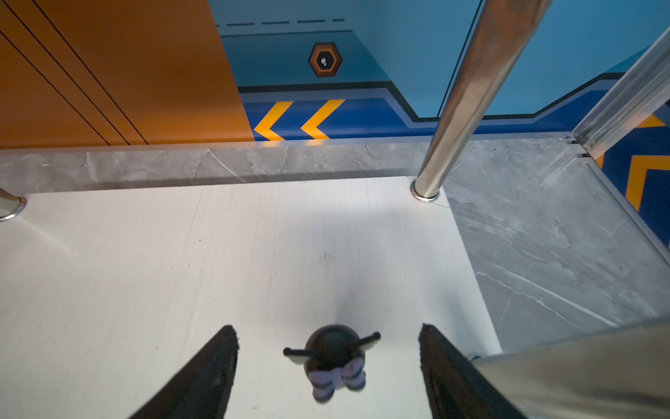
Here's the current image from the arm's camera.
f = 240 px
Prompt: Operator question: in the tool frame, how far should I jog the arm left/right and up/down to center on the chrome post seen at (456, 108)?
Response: right 10.1 centimetres and up 6.7 centimetres

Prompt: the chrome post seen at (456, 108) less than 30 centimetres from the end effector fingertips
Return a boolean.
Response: true

